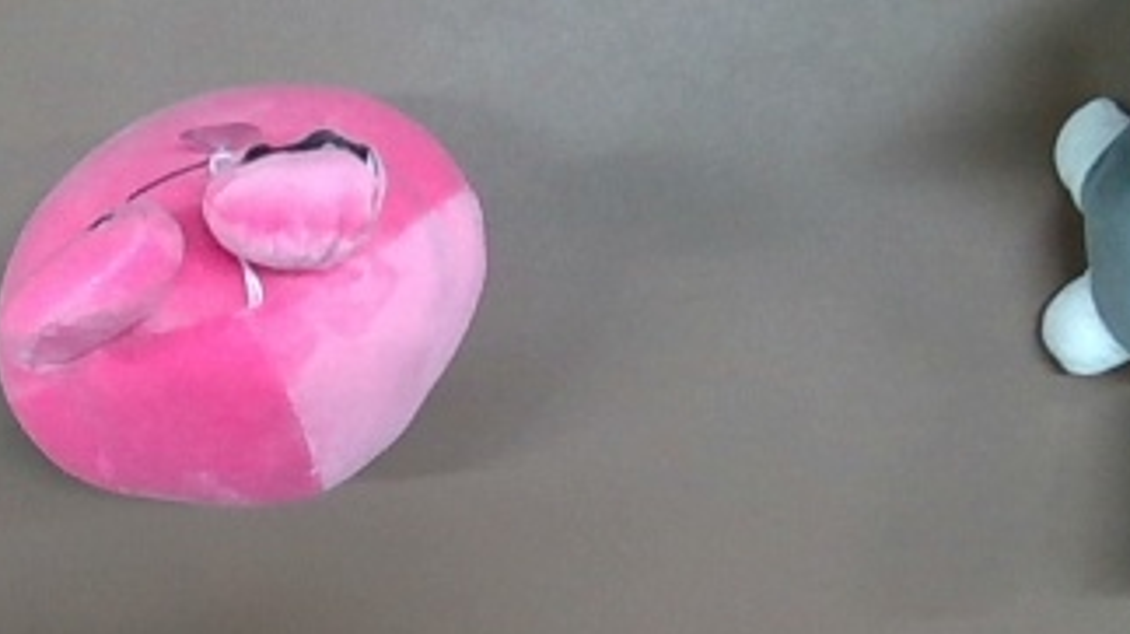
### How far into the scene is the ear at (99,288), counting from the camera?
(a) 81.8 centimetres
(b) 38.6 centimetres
(b)

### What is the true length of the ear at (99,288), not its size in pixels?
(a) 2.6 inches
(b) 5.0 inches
(a)

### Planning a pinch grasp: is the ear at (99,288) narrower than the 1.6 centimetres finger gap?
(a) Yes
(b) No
(b)

